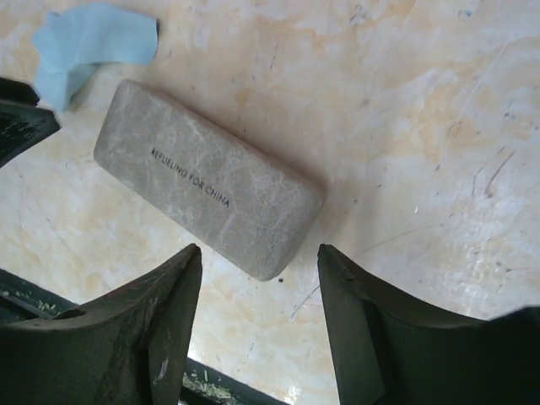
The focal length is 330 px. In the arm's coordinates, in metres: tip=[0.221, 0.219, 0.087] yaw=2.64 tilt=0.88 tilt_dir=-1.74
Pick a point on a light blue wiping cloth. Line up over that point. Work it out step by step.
Light blue wiping cloth: at (89, 35)
Going straight down, the gripper lands at: (289, 237)
Offset right in the picture ≈ -0.160 m
Offset up in the picture ≈ 0.140 m
Picture right, in the arm's axes = (cos(yaw), sin(yaw)) = (cos(2.64), sin(2.64)) = (-0.877, 0.481)
Picture up, in the arm's axes = (-sin(yaw), cos(yaw)) = (-0.481, -0.877)
Move = offset right × picture right + offset up × picture up = -0.160 × (-0.877, 0.481) + 0.140 × (-0.481, -0.877) = (0.073, -0.200) m
Target = tip + move = (0.221, 0.219) + (0.073, -0.200) = (0.294, 0.019) m
Length of the move = √(0.073² + (-0.200)²) = 0.213 m
Lined up before the move (within 0.02 m)? 0.213 ≥ 0.02, so no
